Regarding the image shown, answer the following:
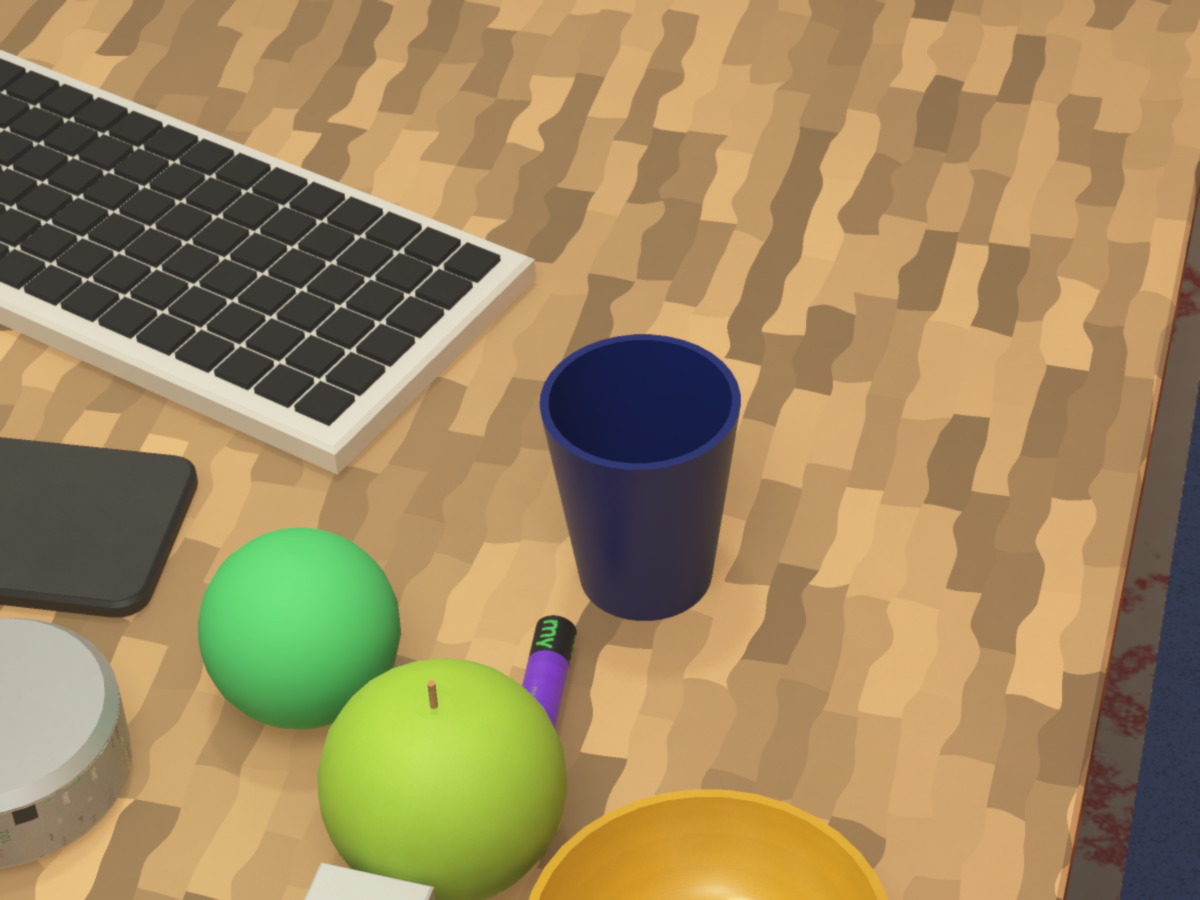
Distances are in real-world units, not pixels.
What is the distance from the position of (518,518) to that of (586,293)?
0.127 m

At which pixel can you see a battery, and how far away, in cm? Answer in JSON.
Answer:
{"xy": [550, 663], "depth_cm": 92.1}

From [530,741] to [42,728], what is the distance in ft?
0.535

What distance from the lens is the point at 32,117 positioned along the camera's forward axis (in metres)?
1.151

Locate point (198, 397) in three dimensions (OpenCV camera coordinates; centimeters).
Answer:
(-15.0, -2.0, 103.0)

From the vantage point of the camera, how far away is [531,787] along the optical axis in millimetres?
831

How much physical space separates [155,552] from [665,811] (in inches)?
8.89

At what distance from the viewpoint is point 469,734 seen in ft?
2.712

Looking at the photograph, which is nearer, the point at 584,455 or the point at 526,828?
the point at 526,828

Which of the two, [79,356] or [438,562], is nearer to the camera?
[438,562]

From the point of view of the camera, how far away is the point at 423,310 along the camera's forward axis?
3.451ft

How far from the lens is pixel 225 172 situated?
3.672 feet

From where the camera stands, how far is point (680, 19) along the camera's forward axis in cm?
121.7

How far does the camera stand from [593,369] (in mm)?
938

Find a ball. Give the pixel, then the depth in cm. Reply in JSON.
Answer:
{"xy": [297, 626], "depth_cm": 87.7}

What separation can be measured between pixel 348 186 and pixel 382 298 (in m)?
0.077

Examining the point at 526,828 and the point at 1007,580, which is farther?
the point at 1007,580

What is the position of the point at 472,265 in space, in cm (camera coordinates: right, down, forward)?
(-5.0, -7.2, 107.0)

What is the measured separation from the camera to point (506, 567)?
974 mm
